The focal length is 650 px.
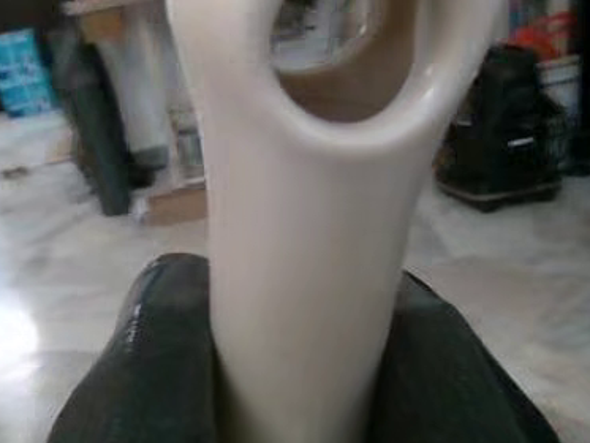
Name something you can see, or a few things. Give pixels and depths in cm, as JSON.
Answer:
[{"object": "cream broom handle", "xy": [317, 176], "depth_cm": 6.1}]

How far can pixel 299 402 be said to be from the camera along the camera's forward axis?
0.227 ft

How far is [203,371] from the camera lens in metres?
0.065

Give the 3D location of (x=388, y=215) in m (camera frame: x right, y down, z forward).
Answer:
(0.010, -0.001, 0.069)

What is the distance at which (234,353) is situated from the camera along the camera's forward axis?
0.067 metres

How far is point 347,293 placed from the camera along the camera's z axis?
0.214 feet

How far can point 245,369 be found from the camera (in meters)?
0.068

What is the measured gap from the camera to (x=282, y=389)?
0.068 m

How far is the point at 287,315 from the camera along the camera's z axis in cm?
6.3

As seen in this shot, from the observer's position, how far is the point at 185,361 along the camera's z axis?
0.214ft

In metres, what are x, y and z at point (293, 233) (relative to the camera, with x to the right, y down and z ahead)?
(0.000, 0.001, 0.062)
